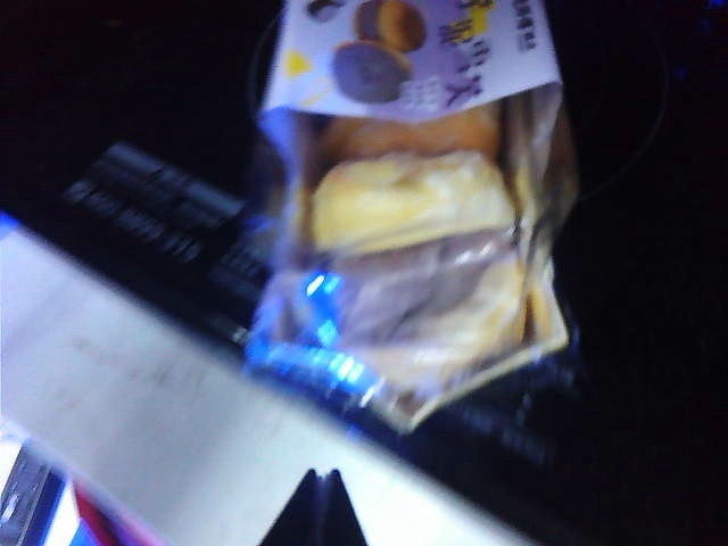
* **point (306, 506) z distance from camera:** 8.4 centimetres
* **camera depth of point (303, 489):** 8.7 centimetres
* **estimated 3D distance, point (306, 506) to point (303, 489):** 0.3 centimetres
